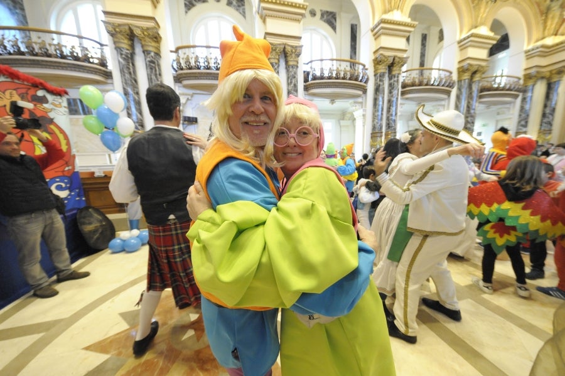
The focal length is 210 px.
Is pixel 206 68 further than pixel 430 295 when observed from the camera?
Yes

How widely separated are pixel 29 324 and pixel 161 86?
9.18 feet

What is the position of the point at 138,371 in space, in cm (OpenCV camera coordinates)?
(-110, 141, 163)

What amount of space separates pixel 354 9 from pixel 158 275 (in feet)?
56.6

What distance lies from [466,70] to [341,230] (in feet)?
46.0

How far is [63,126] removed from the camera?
356 centimetres

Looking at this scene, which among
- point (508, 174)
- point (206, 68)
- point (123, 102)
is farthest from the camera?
point (206, 68)

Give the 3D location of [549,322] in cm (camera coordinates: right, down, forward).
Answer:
(258, 130, 205)

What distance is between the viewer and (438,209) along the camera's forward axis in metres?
1.75

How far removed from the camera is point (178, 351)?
180cm

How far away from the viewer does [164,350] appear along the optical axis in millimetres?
1804

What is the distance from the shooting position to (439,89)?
33.3ft

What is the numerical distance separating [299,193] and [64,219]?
4.56 metres

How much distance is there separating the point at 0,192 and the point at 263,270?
3.62 m

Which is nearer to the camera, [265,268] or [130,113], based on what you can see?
[265,268]

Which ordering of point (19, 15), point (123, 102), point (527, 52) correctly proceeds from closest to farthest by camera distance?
1. point (123, 102)
2. point (19, 15)
3. point (527, 52)

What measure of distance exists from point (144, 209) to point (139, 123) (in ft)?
21.4

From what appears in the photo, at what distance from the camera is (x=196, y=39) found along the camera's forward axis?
471 inches

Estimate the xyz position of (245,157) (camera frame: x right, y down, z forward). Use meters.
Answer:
(-0.13, -0.11, 0.76)

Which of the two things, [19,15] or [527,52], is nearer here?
[19,15]

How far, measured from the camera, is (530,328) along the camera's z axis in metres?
1.98

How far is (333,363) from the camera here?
83 cm

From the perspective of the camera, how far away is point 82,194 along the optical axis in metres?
3.83
